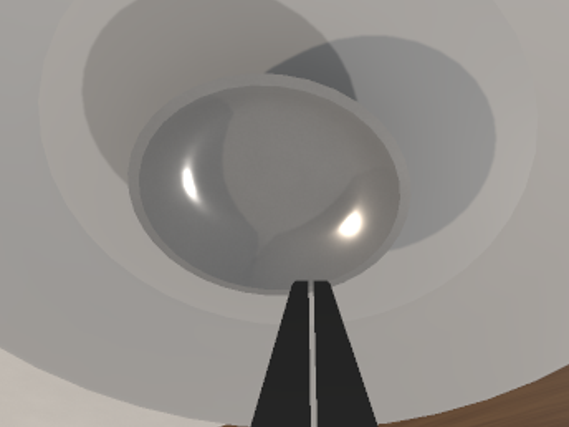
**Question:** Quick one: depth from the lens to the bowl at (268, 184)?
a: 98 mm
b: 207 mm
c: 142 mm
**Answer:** c

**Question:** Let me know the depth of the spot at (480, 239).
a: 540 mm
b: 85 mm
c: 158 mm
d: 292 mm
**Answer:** c

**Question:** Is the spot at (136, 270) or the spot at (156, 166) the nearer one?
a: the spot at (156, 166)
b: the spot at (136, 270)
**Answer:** a

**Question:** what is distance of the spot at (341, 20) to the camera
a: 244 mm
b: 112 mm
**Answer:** b

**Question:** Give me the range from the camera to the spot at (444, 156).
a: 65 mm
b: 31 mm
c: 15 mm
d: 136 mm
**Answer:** d

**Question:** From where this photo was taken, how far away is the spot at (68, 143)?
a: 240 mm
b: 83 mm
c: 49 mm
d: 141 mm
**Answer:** d

